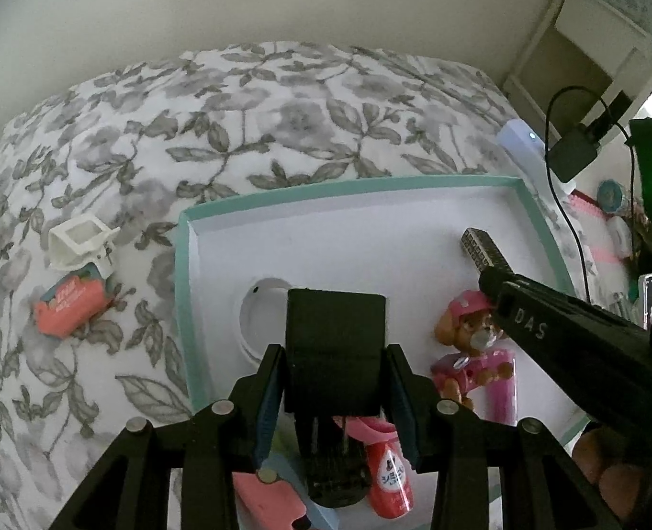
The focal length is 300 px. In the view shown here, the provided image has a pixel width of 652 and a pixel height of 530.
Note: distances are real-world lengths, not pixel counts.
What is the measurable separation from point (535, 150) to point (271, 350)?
13.93 inches

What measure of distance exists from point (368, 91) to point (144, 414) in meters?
0.366

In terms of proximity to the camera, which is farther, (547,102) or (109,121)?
(547,102)

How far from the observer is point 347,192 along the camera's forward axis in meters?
0.200

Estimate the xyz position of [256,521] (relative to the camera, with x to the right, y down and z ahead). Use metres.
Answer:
(-0.039, 0.139, 0.112)

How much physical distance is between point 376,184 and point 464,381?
0.143 m

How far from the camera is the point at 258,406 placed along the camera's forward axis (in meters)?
0.078

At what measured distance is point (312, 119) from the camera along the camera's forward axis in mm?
252

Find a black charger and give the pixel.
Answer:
(336,355)

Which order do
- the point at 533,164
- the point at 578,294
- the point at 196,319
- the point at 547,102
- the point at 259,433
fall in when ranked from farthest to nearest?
the point at 547,102
the point at 533,164
the point at 578,294
the point at 196,319
the point at 259,433

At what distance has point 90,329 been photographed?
158mm

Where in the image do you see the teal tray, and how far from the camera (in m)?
(183, 284), 0.156 m

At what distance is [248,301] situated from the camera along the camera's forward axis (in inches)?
6.60

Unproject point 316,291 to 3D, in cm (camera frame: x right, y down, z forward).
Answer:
(-0.4, 1.0, 10.9)

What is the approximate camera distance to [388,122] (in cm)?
26.7

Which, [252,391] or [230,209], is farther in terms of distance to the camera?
[230,209]

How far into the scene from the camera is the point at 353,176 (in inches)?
9.25

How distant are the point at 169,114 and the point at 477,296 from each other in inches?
12.62

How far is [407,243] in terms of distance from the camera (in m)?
0.211
